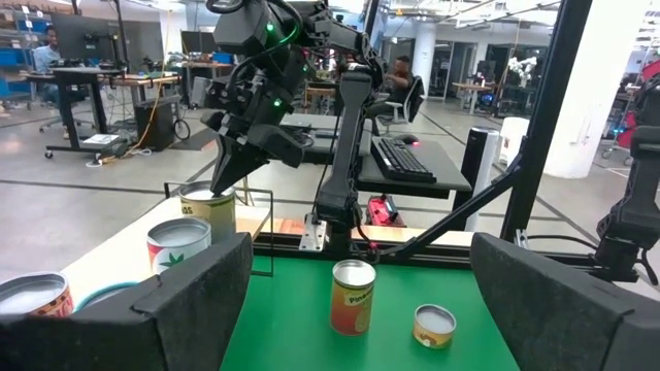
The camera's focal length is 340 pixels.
Prompt: What depth does the camera see point column 276, row 119 at in centimetres? Answer in a sentence.
Response: The camera is separated from point column 276, row 119 by 42.3 centimeters.

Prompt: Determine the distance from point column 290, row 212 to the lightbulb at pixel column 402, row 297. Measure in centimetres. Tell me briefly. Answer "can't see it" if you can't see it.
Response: can't see it

